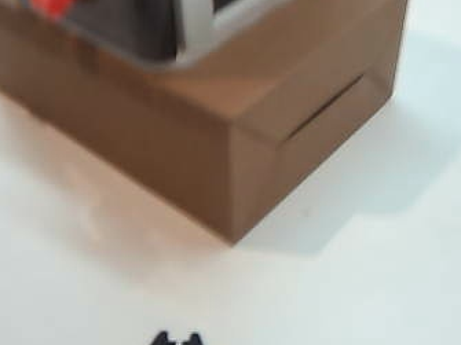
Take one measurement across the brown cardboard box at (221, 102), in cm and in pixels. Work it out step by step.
Real size ≈ 24.7 cm
Opposite edges: (17, 99), (380, 106)
Size in pixels = √((380 − 17)² + (106 − 99)²) = 363 px
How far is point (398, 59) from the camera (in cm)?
42.0
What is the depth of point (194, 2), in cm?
30.1
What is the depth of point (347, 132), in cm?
40.3
